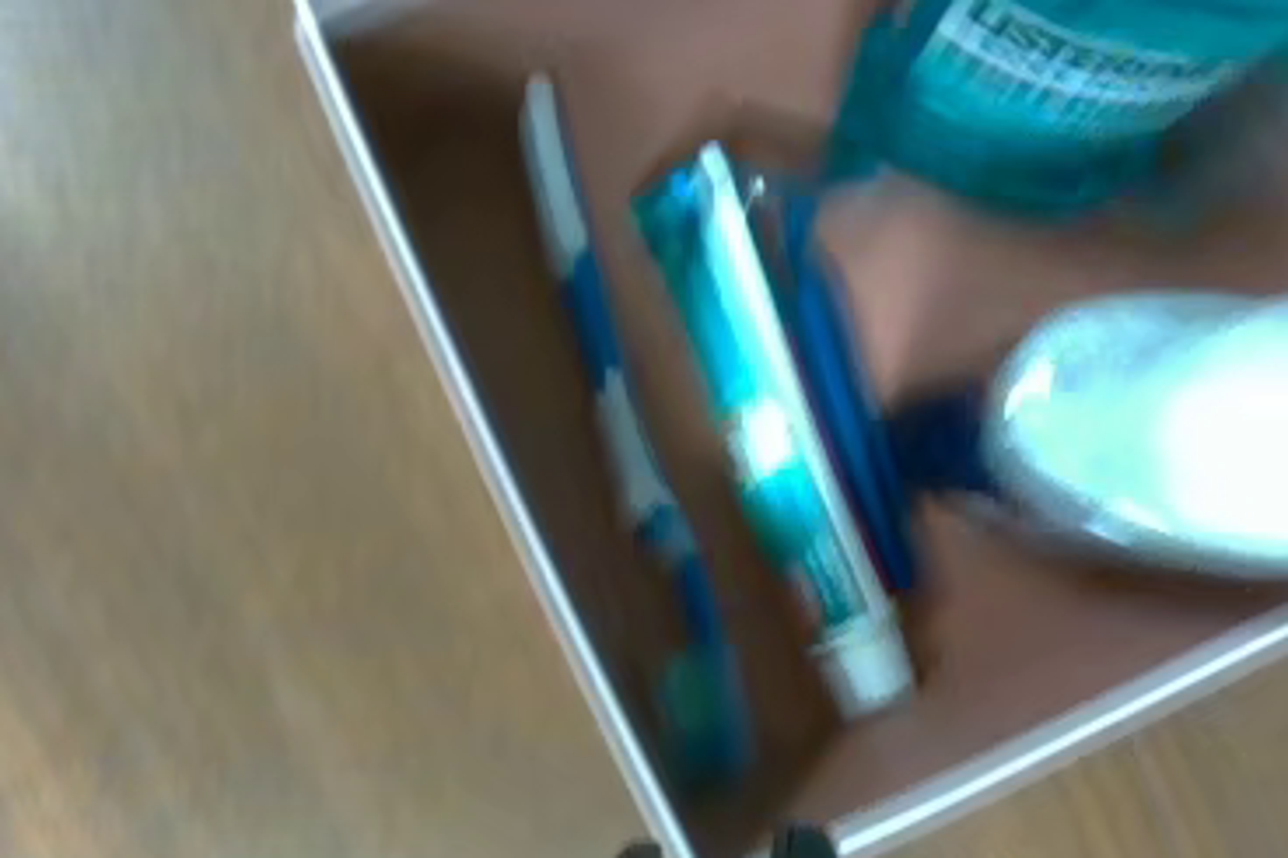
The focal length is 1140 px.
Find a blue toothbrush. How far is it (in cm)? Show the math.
Location: (698, 688)
Edges: (554, 89), (718, 781)
Apparent size = sqrt((718 - 554)^2 + (781 - 89)^2) = 711 px
True size: about 19.3 cm
Depth = focal length * true size / apparent size = 1140 * 19.3 / 711 = 30.9 cm
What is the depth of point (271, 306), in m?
0.30
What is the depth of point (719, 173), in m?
0.29
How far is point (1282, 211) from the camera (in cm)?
32.5
